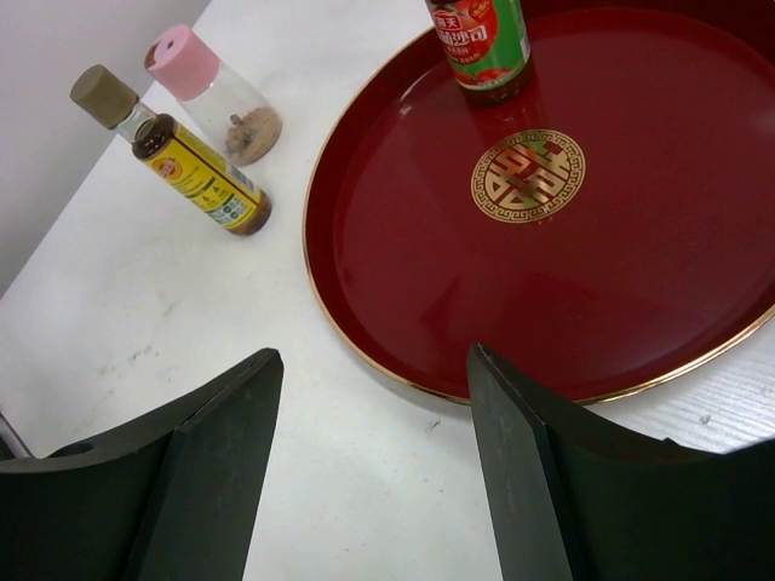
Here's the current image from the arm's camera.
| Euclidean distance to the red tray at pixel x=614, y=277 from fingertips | 161 millimetres |
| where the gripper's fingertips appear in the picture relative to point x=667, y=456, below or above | above |
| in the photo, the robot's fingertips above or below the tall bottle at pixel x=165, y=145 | below |
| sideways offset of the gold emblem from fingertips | right 93 millimetres |
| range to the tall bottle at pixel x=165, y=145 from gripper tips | 250 millimetres |
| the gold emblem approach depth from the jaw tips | 167 millimetres |
